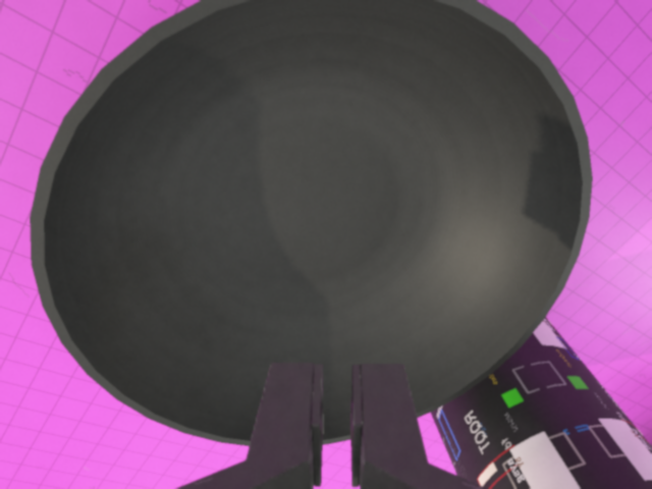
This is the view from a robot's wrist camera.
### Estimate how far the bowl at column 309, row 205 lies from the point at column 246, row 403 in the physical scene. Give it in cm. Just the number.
7.7

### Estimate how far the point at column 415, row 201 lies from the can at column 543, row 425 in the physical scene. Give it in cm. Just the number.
8.7

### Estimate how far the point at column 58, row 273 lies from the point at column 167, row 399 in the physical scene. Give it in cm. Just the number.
5.9

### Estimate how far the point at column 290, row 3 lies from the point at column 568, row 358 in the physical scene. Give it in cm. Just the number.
16.0

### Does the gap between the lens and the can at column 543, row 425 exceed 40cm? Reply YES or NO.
NO

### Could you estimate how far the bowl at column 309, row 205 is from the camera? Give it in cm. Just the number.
17.2

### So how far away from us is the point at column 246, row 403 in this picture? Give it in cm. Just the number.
18.1

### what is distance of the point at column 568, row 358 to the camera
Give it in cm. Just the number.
18.8

